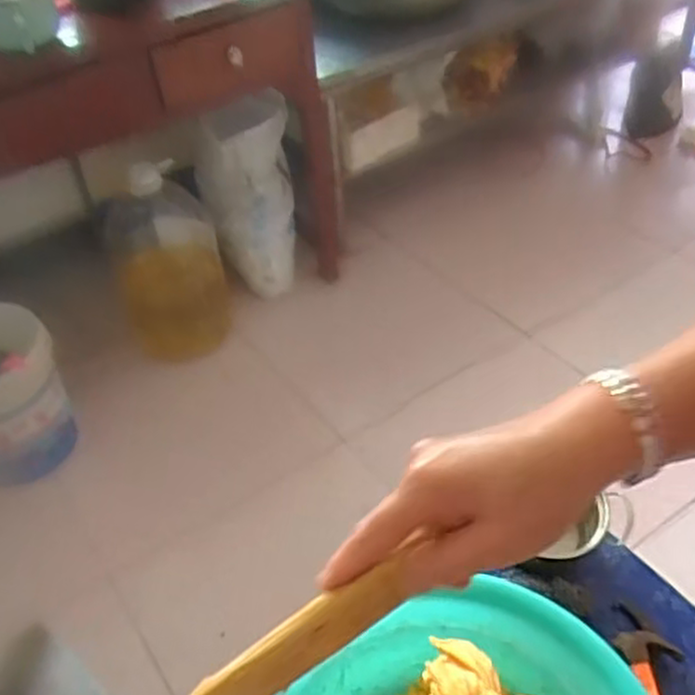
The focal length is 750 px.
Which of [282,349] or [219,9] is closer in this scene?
[219,9]

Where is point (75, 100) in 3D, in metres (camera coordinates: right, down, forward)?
(-0.561, -0.510, 1.546)

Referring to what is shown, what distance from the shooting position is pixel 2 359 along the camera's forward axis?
1.549m

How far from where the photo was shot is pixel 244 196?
1840 millimetres

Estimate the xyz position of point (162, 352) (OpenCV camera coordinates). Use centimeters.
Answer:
(-48.4, 1.4, 193.8)

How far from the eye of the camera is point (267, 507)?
173.9 centimetres

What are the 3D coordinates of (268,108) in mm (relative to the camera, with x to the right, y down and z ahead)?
(-186, -560, 1770)

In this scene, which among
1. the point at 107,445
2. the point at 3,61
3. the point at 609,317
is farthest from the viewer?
the point at 609,317

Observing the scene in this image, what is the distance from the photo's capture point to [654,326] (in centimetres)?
199.4

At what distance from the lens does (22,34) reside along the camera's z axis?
130.2cm

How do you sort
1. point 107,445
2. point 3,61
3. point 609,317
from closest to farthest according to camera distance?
point 3,61 → point 107,445 → point 609,317

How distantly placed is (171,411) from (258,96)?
2.580 feet

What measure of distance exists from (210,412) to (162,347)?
0.701 feet

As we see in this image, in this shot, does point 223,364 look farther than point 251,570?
Yes

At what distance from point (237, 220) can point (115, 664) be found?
1092 millimetres

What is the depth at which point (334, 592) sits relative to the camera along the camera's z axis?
36.5 centimetres

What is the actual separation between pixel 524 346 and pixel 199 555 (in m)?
0.972

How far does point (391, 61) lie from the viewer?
6.378 feet

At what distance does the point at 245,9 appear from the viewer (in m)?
1.494

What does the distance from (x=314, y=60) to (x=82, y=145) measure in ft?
1.861

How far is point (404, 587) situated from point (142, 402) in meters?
1.591

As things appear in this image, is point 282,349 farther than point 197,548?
Yes

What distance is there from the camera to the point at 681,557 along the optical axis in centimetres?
134.4
